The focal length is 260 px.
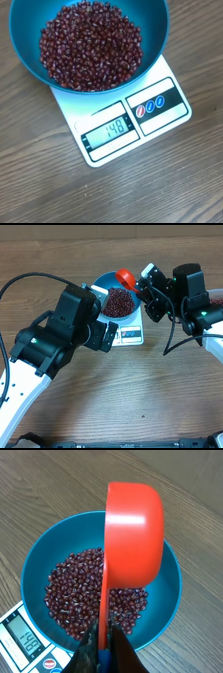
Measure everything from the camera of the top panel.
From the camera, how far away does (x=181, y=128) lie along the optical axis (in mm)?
353

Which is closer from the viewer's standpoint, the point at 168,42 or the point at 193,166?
the point at 193,166

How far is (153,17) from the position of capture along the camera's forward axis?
304 mm

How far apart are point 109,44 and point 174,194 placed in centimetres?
20.7

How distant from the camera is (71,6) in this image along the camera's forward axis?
13.20 inches

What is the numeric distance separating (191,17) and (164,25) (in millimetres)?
134

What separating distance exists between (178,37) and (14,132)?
26.9 cm

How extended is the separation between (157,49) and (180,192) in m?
0.18

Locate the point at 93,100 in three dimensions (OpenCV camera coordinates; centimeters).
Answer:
(-2.4, -1.3, 33.5)

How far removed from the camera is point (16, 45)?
26.3cm

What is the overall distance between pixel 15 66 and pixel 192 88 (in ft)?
0.82

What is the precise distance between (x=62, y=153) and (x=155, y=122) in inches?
5.02

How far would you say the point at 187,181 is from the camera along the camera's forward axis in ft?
1.11

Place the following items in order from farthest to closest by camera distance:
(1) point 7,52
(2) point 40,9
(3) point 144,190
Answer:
(1) point 7,52 → (3) point 144,190 → (2) point 40,9

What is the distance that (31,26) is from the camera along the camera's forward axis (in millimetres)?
306

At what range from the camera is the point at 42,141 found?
0.34 metres

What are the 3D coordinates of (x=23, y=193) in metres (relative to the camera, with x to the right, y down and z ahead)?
(-0.112, 0.105, 0.329)

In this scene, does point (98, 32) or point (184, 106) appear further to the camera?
point (184, 106)

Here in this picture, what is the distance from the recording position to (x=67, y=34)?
317 mm

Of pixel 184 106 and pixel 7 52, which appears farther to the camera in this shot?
pixel 7 52

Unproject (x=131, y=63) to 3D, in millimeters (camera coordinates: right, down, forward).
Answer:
(24, -59, 317)

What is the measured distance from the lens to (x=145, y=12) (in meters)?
0.32

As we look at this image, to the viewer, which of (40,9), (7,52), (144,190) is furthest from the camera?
(7,52)
